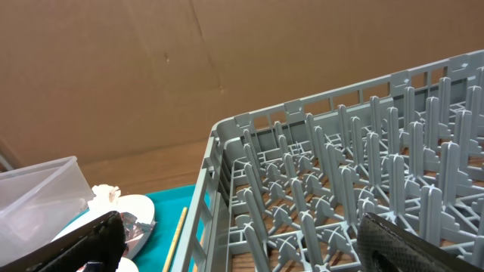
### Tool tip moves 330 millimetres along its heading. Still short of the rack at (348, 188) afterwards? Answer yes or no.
No

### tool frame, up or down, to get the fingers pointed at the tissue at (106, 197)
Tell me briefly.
Move down.

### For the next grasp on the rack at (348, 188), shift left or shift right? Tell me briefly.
Measured against the claw, the rack at (348, 188) lies right.

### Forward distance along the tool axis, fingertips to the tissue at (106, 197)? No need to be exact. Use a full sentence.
The forward distance from the fingertips along the gripper's pointing direction to the tissue at (106, 197) is 29 centimetres.

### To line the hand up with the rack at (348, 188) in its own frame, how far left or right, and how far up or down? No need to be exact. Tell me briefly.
Go 12 centimetres right and 9 centimetres down.

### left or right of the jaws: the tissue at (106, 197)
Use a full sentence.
To center on the tissue at (106, 197), the arm must translate left.

